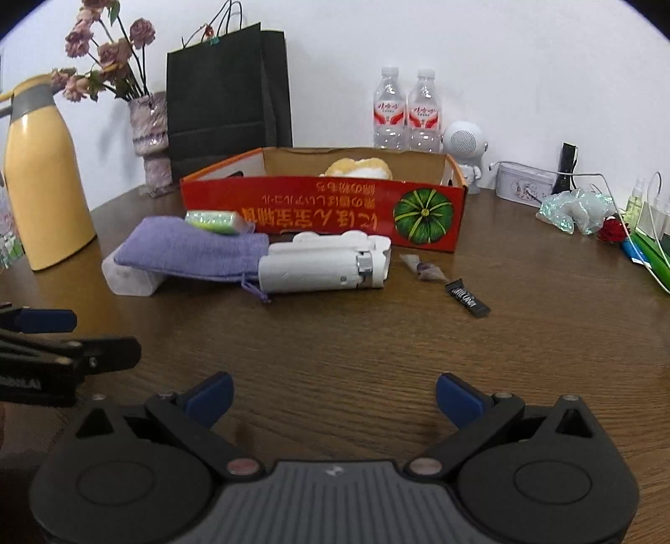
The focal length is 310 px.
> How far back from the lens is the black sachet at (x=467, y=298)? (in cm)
23.1 centimeters.
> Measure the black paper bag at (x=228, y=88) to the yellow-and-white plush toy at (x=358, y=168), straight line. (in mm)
319 millimeters.
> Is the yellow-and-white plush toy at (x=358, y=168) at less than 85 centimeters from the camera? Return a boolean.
True
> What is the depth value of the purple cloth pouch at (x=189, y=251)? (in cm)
25.0 centimeters.
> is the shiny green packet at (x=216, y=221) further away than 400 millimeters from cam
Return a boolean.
False
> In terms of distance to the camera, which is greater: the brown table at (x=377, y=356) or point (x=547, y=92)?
Point (x=547, y=92).
